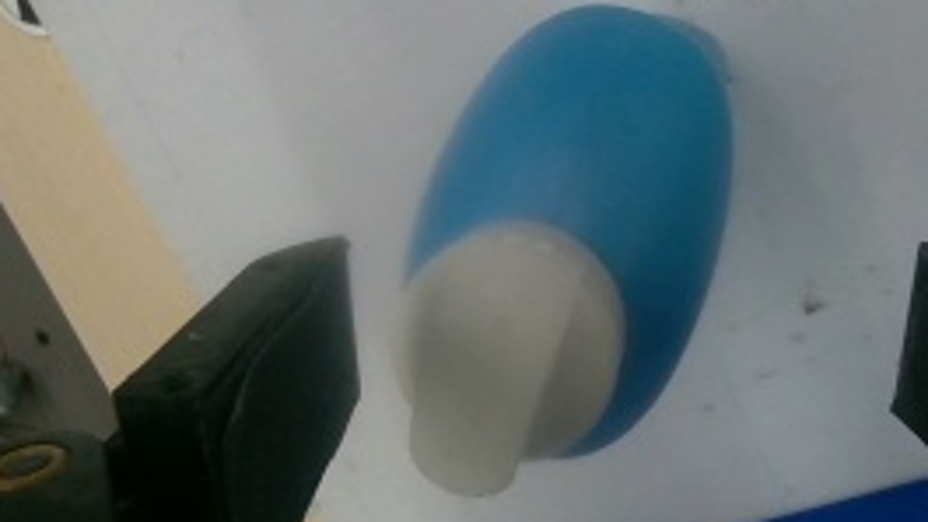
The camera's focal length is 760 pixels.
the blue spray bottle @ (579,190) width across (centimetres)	5
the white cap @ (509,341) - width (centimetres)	3
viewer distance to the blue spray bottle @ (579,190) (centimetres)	12
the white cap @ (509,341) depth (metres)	0.10
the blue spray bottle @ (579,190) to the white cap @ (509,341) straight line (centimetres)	3
